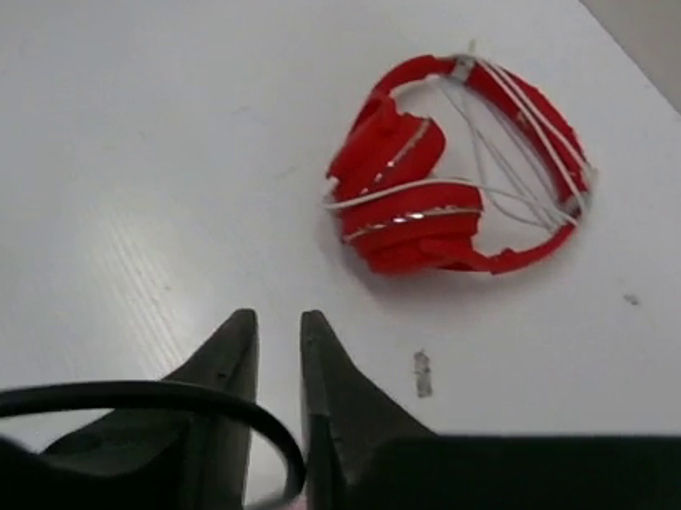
right shift needed to reach the earcup at [423, 227]?
1. No
2. Yes
2. Yes
How far in front of the end effector tip, along its axis, is the earcup at [423, 227]?
1. 18.3 cm
2. 84.7 cm
3. 39.4 cm
4. 8.5 cm
1. 18.3 cm
